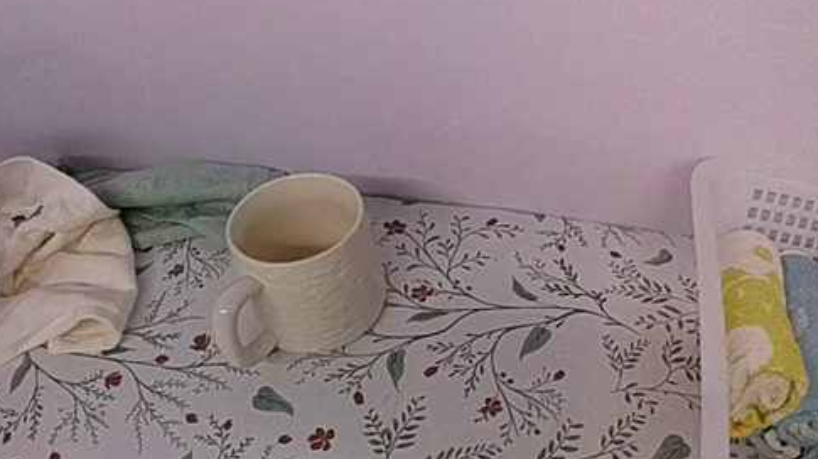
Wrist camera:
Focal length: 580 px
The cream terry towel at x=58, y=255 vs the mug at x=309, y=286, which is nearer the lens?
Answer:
the mug
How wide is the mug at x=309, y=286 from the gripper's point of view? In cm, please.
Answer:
approx. 9.2 cm
